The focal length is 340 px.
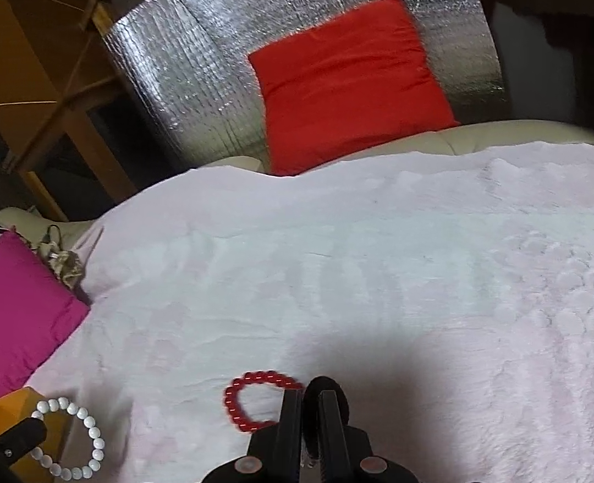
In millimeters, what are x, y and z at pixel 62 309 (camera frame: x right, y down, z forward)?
(-470, 110, 548)

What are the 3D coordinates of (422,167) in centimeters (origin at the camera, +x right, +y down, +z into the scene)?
(15.9, -10.1, 40.8)

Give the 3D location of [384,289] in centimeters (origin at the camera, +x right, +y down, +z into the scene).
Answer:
(6.9, 3.7, 25.7)

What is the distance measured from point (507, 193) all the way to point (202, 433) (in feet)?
1.15

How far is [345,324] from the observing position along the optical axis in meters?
0.24

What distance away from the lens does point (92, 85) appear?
2.708 feet

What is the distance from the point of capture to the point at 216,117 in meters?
0.97

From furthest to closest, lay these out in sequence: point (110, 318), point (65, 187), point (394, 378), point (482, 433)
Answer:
point (65, 187)
point (110, 318)
point (394, 378)
point (482, 433)

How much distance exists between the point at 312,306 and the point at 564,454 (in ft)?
0.72

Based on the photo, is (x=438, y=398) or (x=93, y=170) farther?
(x=93, y=170)

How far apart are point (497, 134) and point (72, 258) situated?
859 millimetres

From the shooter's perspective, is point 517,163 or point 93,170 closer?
point 517,163

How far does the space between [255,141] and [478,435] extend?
3.206 feet

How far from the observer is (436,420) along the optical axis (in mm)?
156

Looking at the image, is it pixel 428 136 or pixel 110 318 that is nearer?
pixel 110 318

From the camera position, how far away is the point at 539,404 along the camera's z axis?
13.5cm

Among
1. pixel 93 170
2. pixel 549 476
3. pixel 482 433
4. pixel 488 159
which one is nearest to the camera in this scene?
pixel 549 476

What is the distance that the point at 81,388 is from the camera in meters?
0.35

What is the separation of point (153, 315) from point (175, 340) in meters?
0.10

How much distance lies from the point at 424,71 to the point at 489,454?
27.86 inches

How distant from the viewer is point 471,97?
75.0 cm

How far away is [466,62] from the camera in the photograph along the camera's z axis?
27.37 inches

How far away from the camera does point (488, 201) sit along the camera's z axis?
29.3 centimetres
